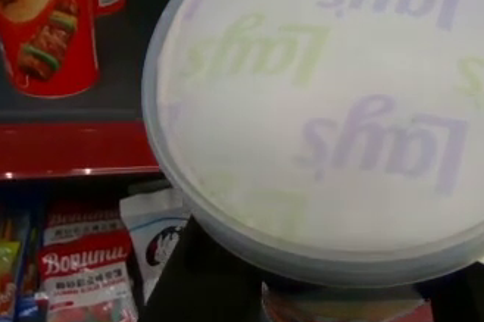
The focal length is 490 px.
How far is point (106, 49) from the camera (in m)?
0.426
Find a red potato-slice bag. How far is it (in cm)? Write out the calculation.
Location: (86, 280)
Edges: (49, 299), (131, 293)
Apparent span = √((131 − 49)² + (299 − 293)²) = 82 px
Actual span ≈ 10.7 cm
Depth = focal length × actual span ÷ apparent span = 490 × 10.7 ÷ 82 = 63.9 cm
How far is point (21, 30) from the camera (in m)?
0.326
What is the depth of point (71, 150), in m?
0.359
